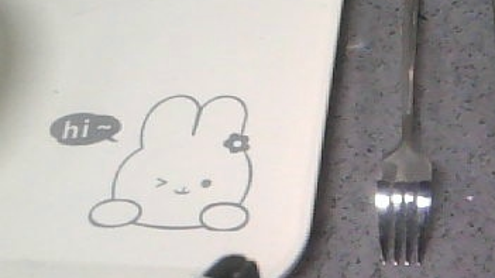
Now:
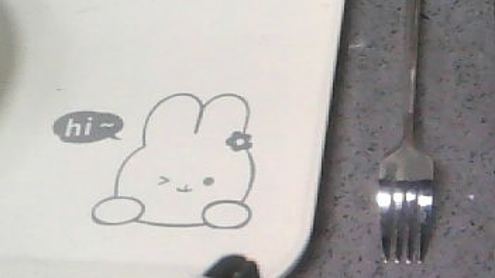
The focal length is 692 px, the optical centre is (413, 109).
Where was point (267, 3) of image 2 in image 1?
[265, 4]
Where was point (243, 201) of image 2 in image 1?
[241, 203]
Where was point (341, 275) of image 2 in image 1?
[340, 277]
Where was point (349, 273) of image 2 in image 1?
[347, 275]
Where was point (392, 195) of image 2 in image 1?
[390, 196]
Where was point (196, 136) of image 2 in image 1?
[194, 138]
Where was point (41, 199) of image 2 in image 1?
[38, 202]
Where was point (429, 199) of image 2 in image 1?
[428, 201]
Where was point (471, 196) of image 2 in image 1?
[470, 198]
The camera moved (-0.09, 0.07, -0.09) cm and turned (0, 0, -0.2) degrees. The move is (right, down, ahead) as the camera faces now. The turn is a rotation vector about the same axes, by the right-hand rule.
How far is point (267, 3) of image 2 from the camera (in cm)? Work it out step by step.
Same point in image 1: (265, 4)
Lens distortion: small
With the camera's turn undone = (265, 4) rotated by (0, 0, 0.2) degrees = (265, 3)
Parallax in x = 265 - 267 = -2 px, too small to triangulate
Depth by eye: about 37.2 cm
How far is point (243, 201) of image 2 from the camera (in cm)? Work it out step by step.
Same point in image 1: (241, 203)
Lens distortion: small
With the camera's turn undone = (241, 203) rotated by (0, 0, 0.2) degrees = (241, 202)
Parallax in x = 241 - 243 = -2 px, too small to triangulate
Depth by eye: about 30.2 cm
